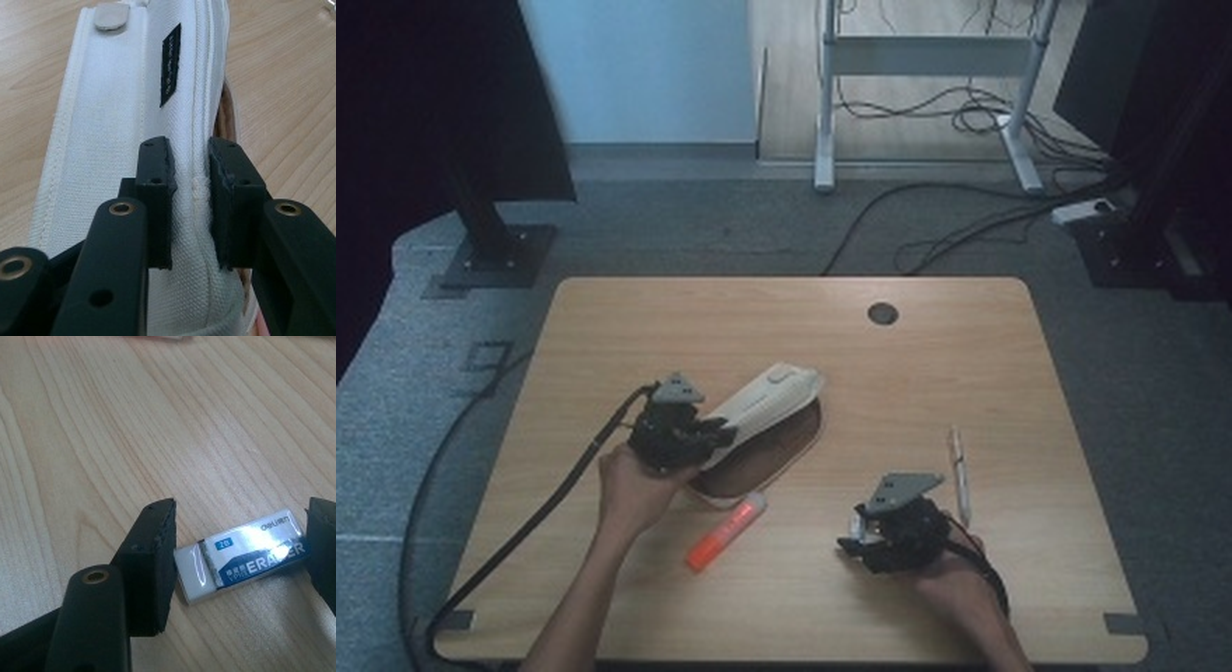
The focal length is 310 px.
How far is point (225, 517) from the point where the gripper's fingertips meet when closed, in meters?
0.007

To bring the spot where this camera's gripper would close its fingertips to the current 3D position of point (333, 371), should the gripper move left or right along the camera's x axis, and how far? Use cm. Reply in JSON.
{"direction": "right", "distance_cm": 5.5}

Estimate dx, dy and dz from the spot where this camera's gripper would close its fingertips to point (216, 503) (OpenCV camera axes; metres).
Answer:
(-0.007, -0.007, 0.009)

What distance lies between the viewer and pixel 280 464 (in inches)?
4.77

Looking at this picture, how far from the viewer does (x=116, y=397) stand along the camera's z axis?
152 mm

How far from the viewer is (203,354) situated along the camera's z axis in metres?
0.16

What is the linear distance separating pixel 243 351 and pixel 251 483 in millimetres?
79

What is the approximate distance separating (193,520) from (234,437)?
0.04m

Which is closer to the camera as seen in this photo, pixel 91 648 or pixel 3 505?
pixel 91 648

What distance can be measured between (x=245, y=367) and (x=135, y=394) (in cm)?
5.7

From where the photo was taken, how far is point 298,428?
0.418 ft

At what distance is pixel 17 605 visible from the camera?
0.373ft

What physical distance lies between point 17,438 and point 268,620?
0.432 ft

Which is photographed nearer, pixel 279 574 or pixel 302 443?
pixel 279 574

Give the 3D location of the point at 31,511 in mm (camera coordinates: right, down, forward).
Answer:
(-53, 3, 130)

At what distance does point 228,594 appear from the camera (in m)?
0.10

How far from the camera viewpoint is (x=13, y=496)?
0.14 m

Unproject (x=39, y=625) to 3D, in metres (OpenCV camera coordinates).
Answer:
(-0.026, 0.025, 0.066)

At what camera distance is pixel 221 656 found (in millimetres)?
94

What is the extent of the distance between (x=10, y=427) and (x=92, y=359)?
2.14 inches

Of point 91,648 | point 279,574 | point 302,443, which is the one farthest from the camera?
point 302,443

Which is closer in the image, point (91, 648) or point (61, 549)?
point (91, 648)

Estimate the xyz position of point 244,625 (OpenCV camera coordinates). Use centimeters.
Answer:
(2.5, 4.0, 9.7)

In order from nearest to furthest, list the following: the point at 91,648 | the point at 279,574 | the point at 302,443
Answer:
1. the point at 91,648
2. the point at 279,574
3. the point at 302,443

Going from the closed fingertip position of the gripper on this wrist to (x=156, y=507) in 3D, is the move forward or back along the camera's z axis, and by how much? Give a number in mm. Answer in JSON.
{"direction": "back", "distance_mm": 18}

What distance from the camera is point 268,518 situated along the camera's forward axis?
0.09 metres

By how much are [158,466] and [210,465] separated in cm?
2.2
